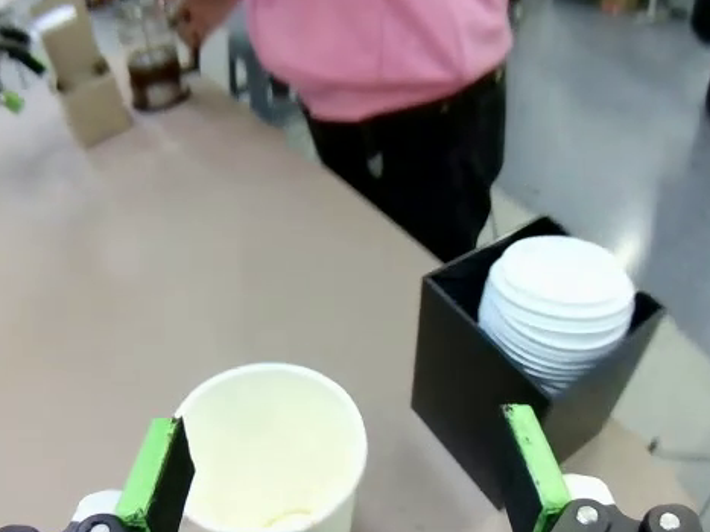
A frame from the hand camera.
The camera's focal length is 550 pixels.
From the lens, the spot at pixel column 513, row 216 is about 78.1 inches away.
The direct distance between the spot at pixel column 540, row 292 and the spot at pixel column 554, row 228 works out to 3.2 inches.
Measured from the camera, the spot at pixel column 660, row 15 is 152.3 inches away.
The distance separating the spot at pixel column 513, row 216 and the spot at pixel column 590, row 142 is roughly 28.9 inches.
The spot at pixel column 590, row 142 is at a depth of 92.6 inches.
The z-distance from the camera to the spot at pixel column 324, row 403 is 10.0 inches.
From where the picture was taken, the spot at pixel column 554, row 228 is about 14.3 inches away.
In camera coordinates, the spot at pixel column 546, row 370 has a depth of 11.7 inches.
